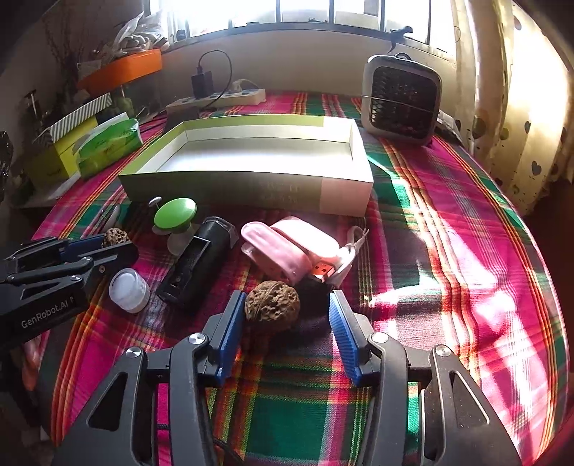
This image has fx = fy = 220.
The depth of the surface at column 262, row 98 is 438 mm.
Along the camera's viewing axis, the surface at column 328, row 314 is 122 mm out.
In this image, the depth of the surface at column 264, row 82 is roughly 509 mm.
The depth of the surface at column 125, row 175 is 172 mm.
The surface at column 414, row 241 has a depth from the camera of 156 mm.
